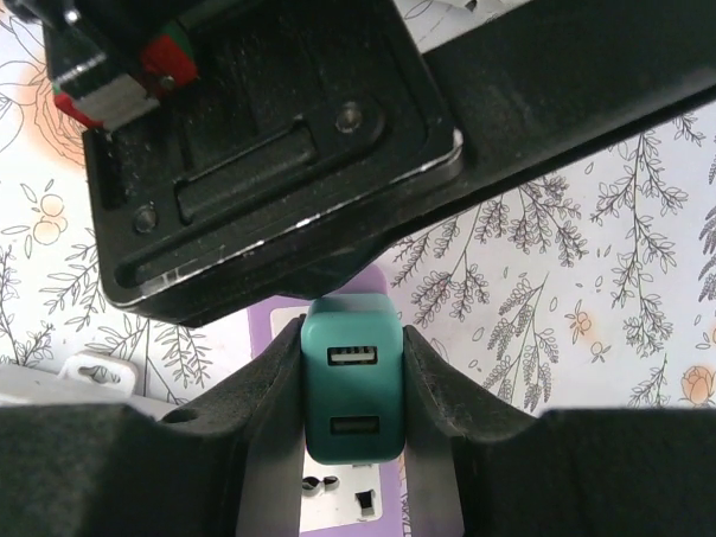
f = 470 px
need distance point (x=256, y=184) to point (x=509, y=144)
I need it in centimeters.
About 3.5 cm apart.

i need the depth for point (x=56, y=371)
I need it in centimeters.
Around 18.1 cm.

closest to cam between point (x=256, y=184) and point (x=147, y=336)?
Point (x=256, y=184), it seems.

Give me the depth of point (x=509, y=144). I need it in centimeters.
6.2 cm from the camera.

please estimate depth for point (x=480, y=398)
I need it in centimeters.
It's 8.5 cm away.

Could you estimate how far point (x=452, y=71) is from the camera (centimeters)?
I'd estimate 6.6 cm.

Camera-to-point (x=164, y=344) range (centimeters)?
Estimated at 18.5 cm.

